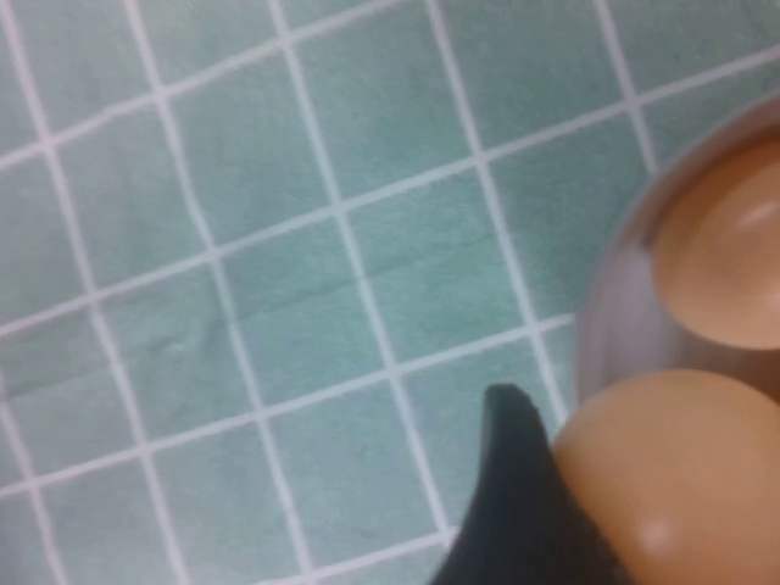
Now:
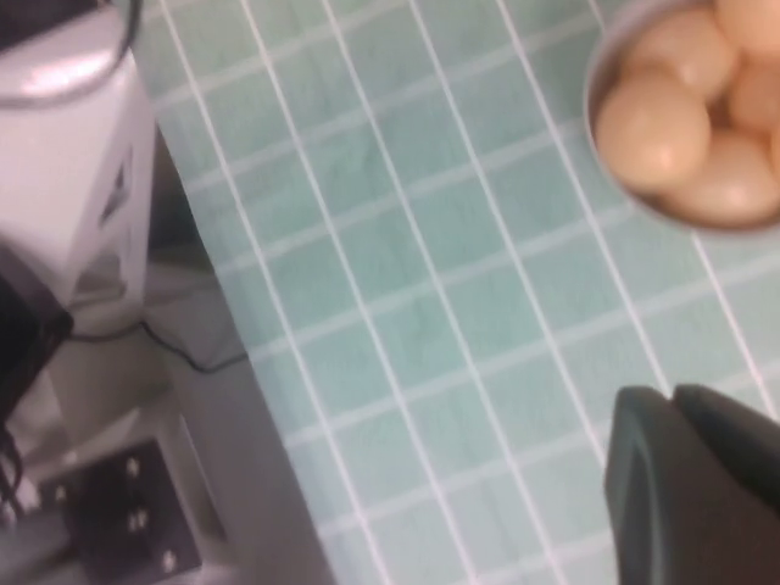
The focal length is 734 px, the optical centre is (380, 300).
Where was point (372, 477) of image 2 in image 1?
out of view
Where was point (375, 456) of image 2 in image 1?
out of view
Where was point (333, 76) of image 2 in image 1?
[161, 199]
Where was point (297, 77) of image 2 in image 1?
[104, 197]
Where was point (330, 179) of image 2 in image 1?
[153, 375]
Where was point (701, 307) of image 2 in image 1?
out of view
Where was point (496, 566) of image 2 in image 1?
out of view
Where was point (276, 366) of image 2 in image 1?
out of view
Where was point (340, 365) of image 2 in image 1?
out of view
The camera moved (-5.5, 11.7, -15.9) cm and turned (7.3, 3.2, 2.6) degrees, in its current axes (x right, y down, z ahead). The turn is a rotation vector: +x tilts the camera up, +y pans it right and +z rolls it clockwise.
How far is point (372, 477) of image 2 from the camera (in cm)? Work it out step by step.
Same point in image 1: out of view, so can't triangulate
Estimated depth ~ 36.4 cm
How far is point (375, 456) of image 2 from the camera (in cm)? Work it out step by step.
Same point in image 1: out of view, so can't triangulate
Estimated depth ~ 36.5 cm
